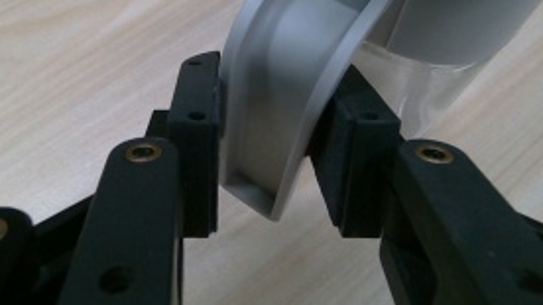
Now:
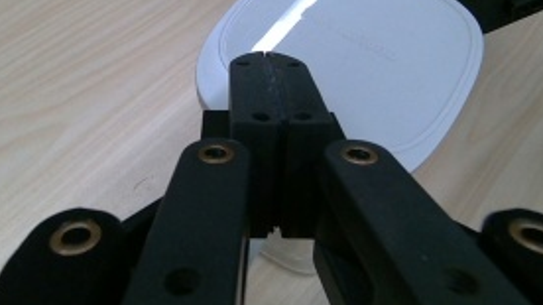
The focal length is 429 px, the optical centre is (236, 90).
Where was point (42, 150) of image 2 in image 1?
[102, 23]
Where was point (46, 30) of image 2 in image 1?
out of view
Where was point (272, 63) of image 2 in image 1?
moved
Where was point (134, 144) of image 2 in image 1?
[211, 27]
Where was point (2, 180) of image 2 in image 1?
[54, 50]
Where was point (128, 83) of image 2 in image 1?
out of view
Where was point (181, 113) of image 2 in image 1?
out of view
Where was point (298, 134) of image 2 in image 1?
on the gripper
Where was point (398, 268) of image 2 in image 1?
on the gripper
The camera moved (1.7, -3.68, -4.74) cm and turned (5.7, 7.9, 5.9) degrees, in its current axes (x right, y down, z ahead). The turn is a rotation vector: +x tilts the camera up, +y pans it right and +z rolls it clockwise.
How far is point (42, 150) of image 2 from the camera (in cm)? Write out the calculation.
Match in image 1: (102, 23)
Lens distortion: small
With the camera's turn undone = (102, 23) rotated by (-5.7, -7.9, -5.9) degrees = (31, 82)
Shift in y = 82 - 150 = -68 px
Pixels from centre = 82 - 90 = -8 px
Depth = (focal length * move down - pixels from centre * move ahead) / shift = (429 * (-3.68) - (-8) * (-4.74)) / (-68) = (-1578.72 - 37.92) / (-68) = -1616.64 / (-68) = 23.8 cm
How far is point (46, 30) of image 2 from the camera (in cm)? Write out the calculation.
Match in image 1: out of view, so can't triangulate
Depth by eye ≈ 28.7 cm
